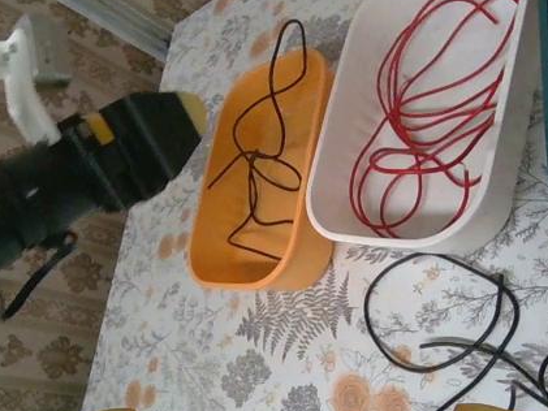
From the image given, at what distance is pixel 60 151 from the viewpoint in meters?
0.310

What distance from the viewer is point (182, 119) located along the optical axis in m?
0.341

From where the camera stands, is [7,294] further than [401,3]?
Yes

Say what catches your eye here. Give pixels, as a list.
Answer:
- coiled red cable [391,160]

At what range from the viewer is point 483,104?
0.401m

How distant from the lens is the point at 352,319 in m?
0.436

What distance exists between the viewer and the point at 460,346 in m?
0.352

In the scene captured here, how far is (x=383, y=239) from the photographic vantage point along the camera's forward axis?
0.357 metres

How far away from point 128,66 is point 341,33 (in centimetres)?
52.7

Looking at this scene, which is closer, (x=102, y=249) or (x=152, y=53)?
(x=102, y=249)

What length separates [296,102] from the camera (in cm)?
58.0

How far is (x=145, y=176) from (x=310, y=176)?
0.155m

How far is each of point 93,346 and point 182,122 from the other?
2.094 feet

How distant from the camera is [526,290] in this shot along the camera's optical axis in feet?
1.102

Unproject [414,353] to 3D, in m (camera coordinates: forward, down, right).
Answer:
(0.382, 0.114, 0.108)

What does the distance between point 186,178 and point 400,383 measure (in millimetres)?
452

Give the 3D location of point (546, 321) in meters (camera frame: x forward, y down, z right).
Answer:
(0.320, 0.076, 0.178)

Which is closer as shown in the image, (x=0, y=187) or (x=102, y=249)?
(x=0, y=187)
